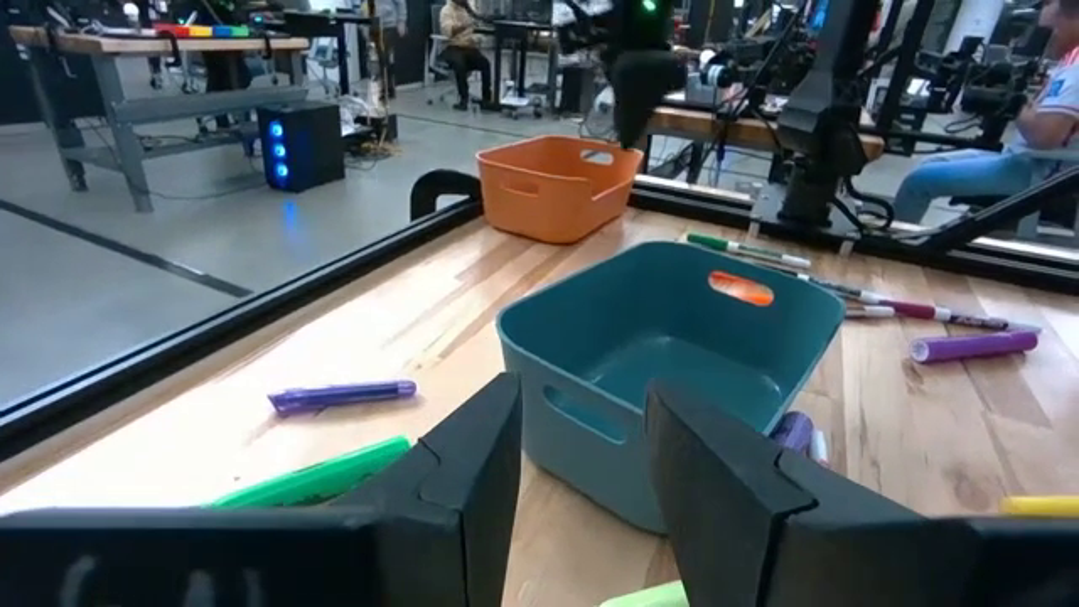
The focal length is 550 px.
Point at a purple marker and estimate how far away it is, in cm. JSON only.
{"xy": [300, 398], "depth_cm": 33.4}
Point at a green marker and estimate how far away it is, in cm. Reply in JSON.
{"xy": [305, 488], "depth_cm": 27.0}
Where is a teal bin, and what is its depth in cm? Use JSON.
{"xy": [634, 322], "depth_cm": 42.3}
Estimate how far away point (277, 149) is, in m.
3.476
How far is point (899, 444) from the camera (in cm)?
34.4
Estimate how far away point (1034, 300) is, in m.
0.567
